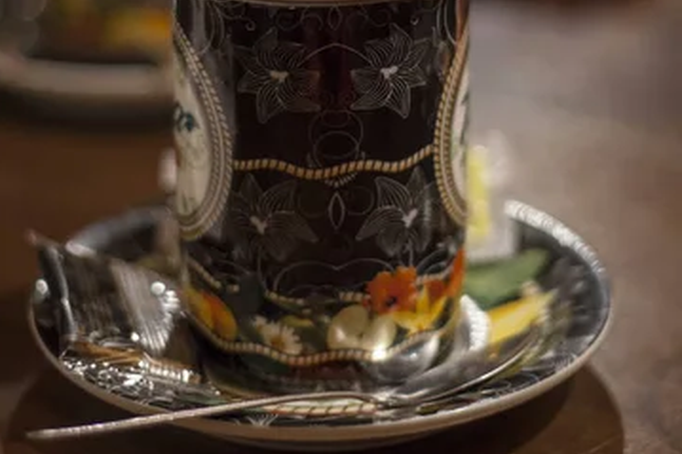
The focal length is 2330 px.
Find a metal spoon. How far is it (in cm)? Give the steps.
Location: (373, 399)
Edge pixels: (31, 437), (540, 339)
Size in the image = √((540 − 31)² + (437 − 339)²) = 518 px
Actual size ≈ 13.2 cm
Depth = focal length × actual size / size in the image = 2330 × 13.2 / 518 = 59.4 cm
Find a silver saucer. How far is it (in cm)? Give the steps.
Location: (344, 424)
Edge pixels: (59, 367), (606, 321)
Size in the image = √((606 − 59)² + (367 − 321)²) = 549 px
Actual size ≈ 14.3 cm
Depth = focal length × actual size / size in the image = 2330 × 14.3 / 549 = 60.7 cm
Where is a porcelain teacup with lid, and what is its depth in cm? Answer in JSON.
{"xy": [325, 107], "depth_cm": 56.6}
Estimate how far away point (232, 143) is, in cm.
57.8
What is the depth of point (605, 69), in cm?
84.5
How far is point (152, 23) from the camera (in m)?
0.84
